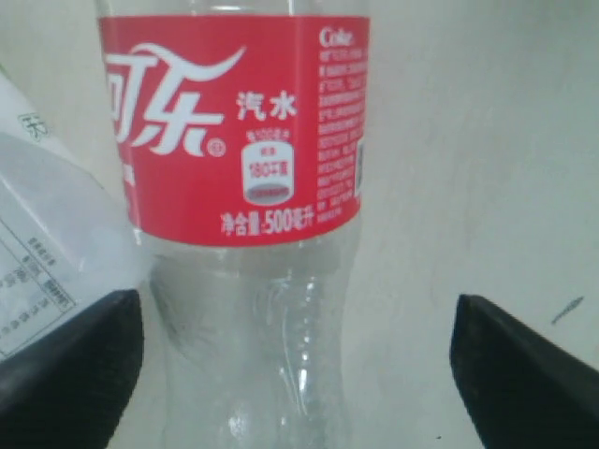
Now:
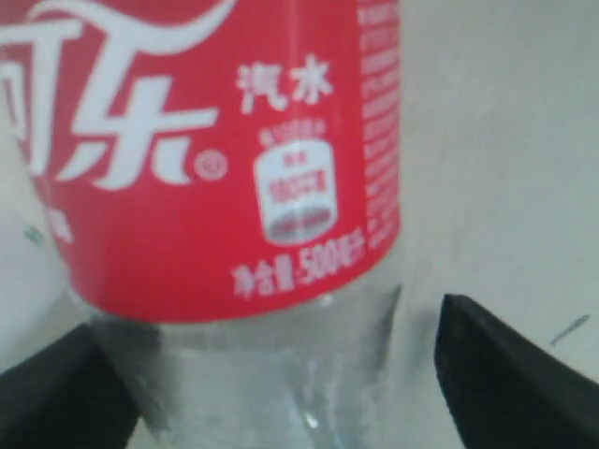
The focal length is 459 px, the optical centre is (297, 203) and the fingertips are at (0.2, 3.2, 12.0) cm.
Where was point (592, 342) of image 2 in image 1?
[588, 321]
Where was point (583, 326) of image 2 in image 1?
[580, 306]
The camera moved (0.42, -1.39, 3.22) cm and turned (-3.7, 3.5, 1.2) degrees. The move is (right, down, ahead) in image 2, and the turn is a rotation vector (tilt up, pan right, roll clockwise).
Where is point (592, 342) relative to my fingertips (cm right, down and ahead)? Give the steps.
Same point in image 1: (588, 321)
Lens distortion: small
Without the rotation = (588, 321) rotated by (3.7, -3.5, -1.2) degrees = (548, 281)
Disparity in y = 281 - 342 = -61 px
Pixels from centre = 281 - 203 = 78 px
Depth = (focal length × move down - pixels from centre × move ahead) / disparity = (459 × (-1.39) - 78 × 3.22) / (-61) = (-638.01 - 251.16) / (-61) = -889.17 / (-61) = 14.6 cm
Right of the camera = (x - centre x) × depth / focal length = (592 - 297) × 14.6 / 459 = 9.4 cm
Down from the camera = (y - centre y) × depth / focal length = (342 - 203) × 14.6 / 459 = 4.4 cm
Offset = (right, down, depth) - fingertips = (9.4, 4.4, 14.6) - (0.2, 3.2, 12.0) = (9.2, 1.2, 2.6) cm
Between the fingers? no
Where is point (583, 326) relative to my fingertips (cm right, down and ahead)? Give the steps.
Same point in image 1: (580, 306)
Lens distortion: small
Without the rotation = (580, 306) rotated by (3.7, -3.5, -1.2) degrees = (541, 267)
Disparity in y = 267 - 326 = -59 px
Pixels from centre = 267 - 203 = 64 px
Depth = (focal length × move down - pixels from centre × move ahead) / disparity = (459 × (-1.39) - 64 × 3.22) / (-59) = (-638.01 - 206.08) / (-59) = -844.09 / (-59) = 14.3 cm
Right of the camera = (x - centre x) × depth / focal length = (583 - 297) × 14.3 / 459 = 8.9 cm
Down from the camera = (y - centre y) × depth / focal length = (326 - 203) × 14.3 / 459 = 3.8 cm
Offset = (right, down, depth) - fingertips = (8.9, 3.8, 14.3) - (0.2, 3.2, 12.0) = (8.7, 0.6, 2.3) cm
Between the fingers? no
